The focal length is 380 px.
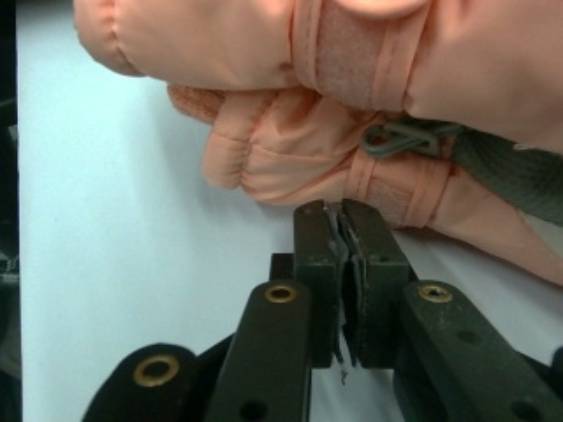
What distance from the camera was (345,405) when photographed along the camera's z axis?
0.289 feet

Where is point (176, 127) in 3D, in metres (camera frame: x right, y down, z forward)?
(-0.044, -0.035, 0.165)

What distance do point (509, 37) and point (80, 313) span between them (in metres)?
0.142

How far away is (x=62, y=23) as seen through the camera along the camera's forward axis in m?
0.214

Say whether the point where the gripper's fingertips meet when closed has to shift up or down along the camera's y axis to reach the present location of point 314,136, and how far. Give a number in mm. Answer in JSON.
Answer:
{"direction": "up", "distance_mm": 29}

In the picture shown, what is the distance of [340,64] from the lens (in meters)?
0.089

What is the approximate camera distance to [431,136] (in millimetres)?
109

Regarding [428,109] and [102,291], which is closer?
[428,109]

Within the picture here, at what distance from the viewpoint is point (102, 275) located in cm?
13.5

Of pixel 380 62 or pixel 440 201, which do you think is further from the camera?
pixel 440 201

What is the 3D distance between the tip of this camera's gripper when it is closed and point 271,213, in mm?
31

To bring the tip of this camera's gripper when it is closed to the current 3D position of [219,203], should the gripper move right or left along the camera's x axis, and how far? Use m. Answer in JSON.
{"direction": "left", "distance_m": 0.037}

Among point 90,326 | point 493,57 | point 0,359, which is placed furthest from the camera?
point 0,359

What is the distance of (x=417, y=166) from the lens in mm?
117

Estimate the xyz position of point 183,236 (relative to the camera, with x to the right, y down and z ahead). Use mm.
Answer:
(-34, 9, 138)

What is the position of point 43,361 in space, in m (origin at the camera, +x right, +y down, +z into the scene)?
(-0.075, 0.047, 0.124)

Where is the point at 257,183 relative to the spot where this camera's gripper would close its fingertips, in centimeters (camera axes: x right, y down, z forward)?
(-2.2, -1.5, 1.3)

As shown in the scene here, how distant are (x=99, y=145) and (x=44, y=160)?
0.078ft

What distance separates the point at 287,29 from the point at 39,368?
0.124 metres

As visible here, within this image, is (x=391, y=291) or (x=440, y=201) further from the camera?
(x=440, y=201)

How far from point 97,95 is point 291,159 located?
11.6 cm

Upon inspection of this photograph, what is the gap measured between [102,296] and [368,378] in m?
0.092

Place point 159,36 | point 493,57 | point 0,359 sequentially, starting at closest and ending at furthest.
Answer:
1. point 493,57
2. point 159,36
3. point 0,359

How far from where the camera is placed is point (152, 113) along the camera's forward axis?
17.0cm

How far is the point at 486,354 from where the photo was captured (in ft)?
0.175

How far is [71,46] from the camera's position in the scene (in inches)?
8.01

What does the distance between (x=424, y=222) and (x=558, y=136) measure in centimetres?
4.7
